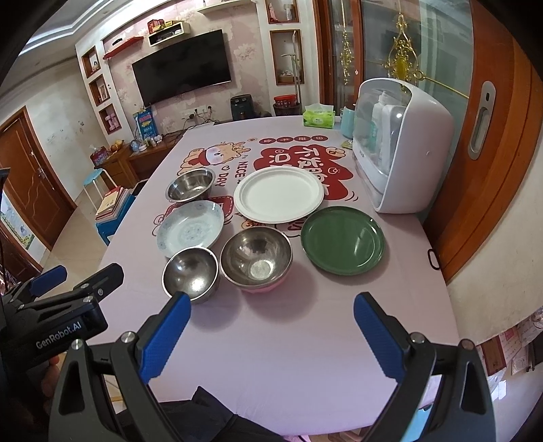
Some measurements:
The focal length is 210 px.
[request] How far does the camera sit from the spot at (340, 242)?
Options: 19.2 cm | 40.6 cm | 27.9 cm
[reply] 40.6 cm
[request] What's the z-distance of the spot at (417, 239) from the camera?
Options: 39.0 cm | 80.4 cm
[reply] 39.0 cm
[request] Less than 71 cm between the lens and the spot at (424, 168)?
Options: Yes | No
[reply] Yes
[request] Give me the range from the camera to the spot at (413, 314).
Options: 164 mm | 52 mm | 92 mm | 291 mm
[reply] 291 mm
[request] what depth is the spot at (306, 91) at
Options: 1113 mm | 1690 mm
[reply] 1690 mm
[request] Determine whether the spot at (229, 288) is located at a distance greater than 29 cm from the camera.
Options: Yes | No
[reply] Yes
